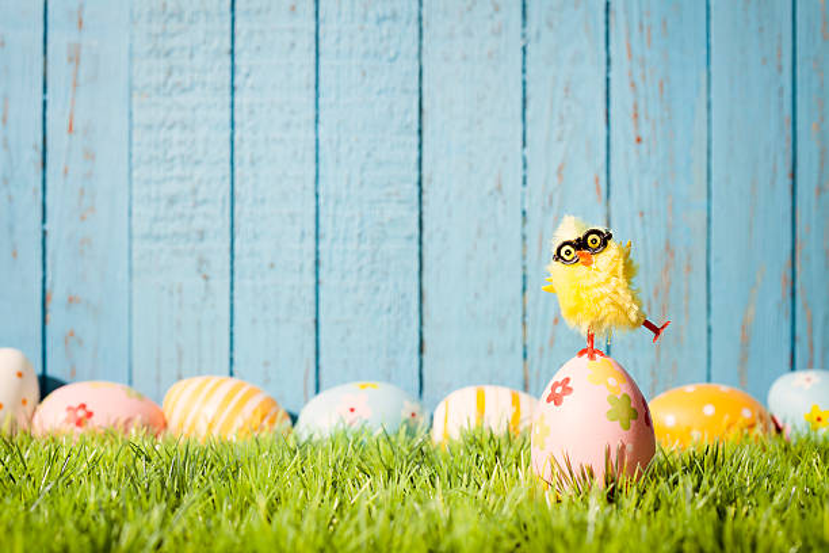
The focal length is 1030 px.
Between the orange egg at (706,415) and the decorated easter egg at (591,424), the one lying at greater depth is the orange egg.
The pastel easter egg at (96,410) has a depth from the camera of 492 millimetres.
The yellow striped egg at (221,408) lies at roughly 497 millimetres from the camera.
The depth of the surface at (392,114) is 544 millimetres.
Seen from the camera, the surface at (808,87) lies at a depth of 539 millimetres.
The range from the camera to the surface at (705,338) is 537 millimetres.
